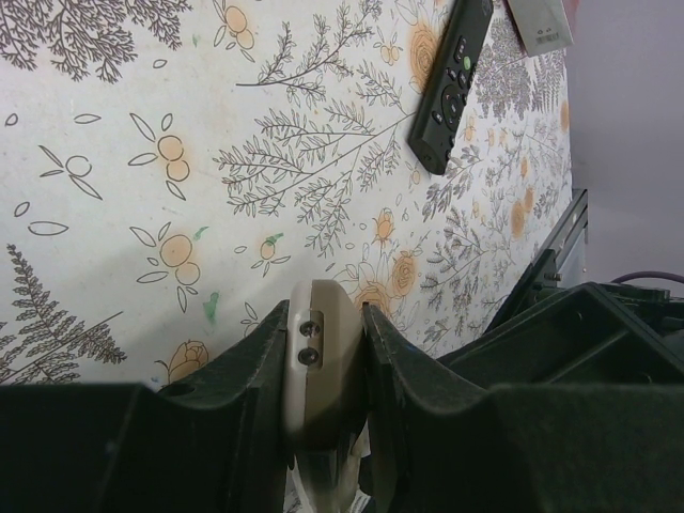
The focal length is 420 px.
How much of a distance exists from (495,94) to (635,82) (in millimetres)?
314

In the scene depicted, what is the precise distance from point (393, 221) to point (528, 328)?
11.8cm

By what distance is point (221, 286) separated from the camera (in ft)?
0.55

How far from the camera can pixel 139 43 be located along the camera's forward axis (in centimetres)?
13.7

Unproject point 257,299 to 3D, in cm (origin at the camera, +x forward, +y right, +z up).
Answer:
(18.2, -3.3, -1.7)

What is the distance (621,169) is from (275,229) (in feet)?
2.01

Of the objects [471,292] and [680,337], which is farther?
[471,292]

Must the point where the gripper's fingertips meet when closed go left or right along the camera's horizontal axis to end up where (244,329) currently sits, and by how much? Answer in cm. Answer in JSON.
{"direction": "left", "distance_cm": 3.7}

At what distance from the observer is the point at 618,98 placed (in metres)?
0.55

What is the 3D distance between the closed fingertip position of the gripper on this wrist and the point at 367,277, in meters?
0.09

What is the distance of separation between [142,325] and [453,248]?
0.24m

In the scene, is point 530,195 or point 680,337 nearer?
point 680,337

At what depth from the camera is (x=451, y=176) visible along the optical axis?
12.29 inches

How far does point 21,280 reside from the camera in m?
0.12

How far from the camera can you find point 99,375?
135 mm

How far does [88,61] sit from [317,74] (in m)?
0.10

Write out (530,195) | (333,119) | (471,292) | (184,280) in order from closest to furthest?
(184,280), (333,119), (471,292), (530,195)

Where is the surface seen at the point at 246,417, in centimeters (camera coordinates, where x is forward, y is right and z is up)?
(6.4, -1.3, -2.4)

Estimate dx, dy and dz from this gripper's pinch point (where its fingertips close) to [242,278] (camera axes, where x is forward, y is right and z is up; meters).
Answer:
(0.026, -0.037, 0.010)

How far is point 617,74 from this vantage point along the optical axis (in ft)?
1.78

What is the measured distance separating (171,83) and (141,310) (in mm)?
80

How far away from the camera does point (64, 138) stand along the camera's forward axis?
12.3 centimetres

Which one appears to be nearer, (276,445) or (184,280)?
(276,445)

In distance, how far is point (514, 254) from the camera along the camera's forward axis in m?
0.43

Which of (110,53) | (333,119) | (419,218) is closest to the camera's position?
(110,53)

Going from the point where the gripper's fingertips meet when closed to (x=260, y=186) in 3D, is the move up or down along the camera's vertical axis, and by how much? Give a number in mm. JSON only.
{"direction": "up", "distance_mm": 50}

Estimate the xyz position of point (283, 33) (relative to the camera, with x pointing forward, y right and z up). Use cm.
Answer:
(18.3, -2.2, 10.0)
